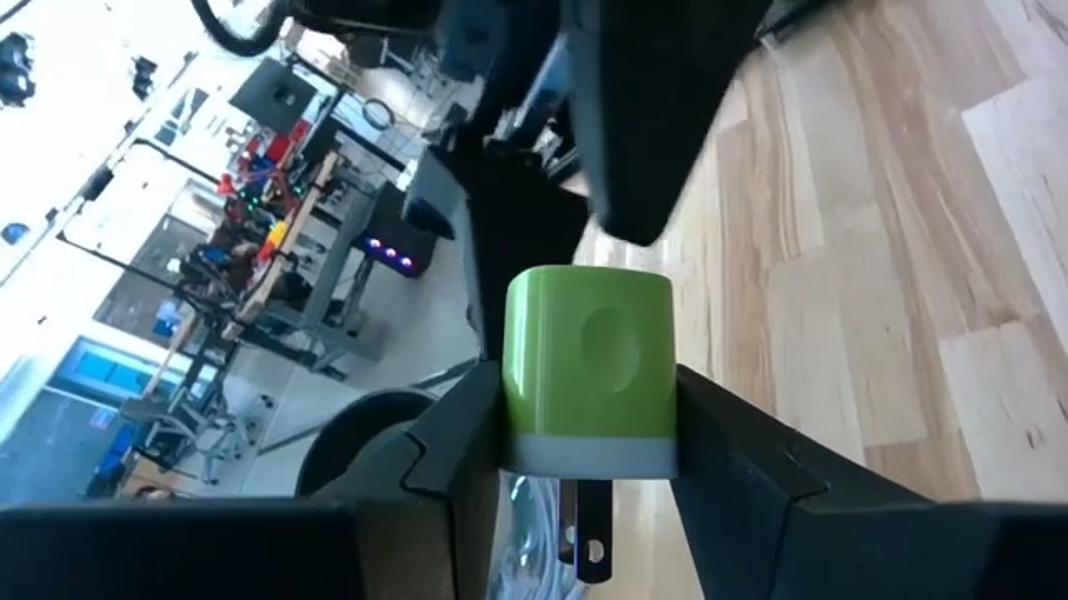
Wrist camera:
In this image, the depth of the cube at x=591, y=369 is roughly 92 millimeters.
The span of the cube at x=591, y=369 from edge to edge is 30 millimeters.
